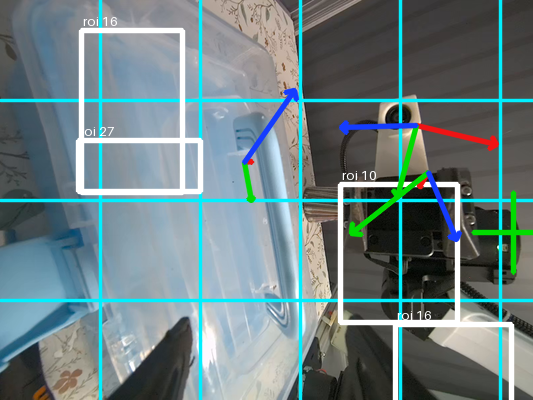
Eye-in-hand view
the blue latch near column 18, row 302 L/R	left
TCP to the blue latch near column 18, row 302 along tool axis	19 mm
